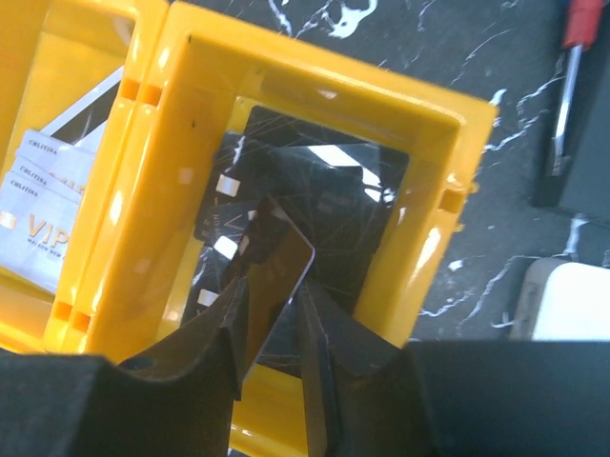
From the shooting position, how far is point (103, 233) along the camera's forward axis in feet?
0.489

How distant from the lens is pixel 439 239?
142 mm

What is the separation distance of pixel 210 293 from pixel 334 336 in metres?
0.147

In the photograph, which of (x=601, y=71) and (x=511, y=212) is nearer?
(x=601, y=71)

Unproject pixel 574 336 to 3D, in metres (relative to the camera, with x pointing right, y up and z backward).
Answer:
(0.122, -0.049, -0.194)

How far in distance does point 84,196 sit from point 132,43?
5.9 cm

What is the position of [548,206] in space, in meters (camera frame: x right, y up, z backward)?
(0.114, 0.010, -0.200)

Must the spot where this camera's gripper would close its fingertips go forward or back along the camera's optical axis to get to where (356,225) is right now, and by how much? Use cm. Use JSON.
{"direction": "forward", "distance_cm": 6.6}

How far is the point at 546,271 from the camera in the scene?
200 mm

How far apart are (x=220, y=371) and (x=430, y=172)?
0.117m

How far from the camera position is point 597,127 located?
189mm

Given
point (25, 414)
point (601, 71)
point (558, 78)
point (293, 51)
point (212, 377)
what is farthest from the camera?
point (558, 78)

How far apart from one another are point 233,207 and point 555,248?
0.540 feet

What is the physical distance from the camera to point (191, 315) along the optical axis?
223 millimetres

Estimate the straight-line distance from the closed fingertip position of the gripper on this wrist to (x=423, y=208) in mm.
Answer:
61

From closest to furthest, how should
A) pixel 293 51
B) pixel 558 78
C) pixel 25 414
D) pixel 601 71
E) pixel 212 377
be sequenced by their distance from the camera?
1. pixel 25 414
2. pixel 212 377
3. pixel 293 51
4. pixel 601 71
5. pixel 558 78

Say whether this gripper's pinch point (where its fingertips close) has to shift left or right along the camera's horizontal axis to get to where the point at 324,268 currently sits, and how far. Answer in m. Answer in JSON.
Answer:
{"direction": "right", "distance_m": 0.022}

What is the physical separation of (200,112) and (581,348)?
0.170 m

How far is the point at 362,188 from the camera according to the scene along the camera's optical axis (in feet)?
0.701

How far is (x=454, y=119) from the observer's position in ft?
0.459

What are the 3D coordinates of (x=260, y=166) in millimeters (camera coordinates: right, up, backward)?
(-23, 32, -214)

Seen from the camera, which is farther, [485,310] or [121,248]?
[485,310]

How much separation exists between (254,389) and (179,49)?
16.2 centimetres

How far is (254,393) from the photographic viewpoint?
207 mm

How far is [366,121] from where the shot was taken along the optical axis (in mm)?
180

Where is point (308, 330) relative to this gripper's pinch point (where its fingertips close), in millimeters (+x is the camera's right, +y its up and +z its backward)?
(12, -4, 49)

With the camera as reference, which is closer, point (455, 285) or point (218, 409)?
point (218, 409)
